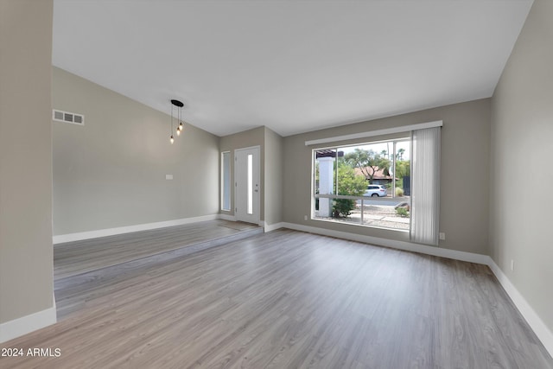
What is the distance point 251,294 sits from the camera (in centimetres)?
231

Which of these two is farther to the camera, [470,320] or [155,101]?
[155,101]

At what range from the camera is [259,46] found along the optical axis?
262 centimetres

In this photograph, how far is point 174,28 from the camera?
252 centimetres

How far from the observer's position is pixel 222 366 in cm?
137

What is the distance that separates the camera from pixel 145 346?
5.08 ft

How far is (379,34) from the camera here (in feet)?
7.30

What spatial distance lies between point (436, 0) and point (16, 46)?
3.61m

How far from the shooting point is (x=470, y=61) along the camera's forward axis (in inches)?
98.1

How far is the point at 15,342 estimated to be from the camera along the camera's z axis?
5.21 ft

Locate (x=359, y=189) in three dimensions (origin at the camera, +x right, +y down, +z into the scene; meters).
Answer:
(1.84, 0.12, 4.52)

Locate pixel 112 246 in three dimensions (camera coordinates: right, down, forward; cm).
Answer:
(-281, 107, 348)

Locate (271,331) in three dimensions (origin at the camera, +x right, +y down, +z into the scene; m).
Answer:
(-0.04, 1.25, 1.72)

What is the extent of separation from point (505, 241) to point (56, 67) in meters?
7.40

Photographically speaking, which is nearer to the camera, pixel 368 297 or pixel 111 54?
pixel 368 297

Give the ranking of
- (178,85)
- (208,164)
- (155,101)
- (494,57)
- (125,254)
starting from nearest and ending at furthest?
(494,57) < (125,254) < (178,85) < (155,101) < (208,164)

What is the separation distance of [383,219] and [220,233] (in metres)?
3.49

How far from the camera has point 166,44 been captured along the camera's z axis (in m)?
2.79

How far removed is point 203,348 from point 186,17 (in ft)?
10.9

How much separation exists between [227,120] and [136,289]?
3.94 metres

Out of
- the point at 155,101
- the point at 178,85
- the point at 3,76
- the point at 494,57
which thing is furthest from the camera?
the point at 155,101

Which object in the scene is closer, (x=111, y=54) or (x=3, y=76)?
(x=3, y=76)

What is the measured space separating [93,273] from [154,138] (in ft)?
11.0
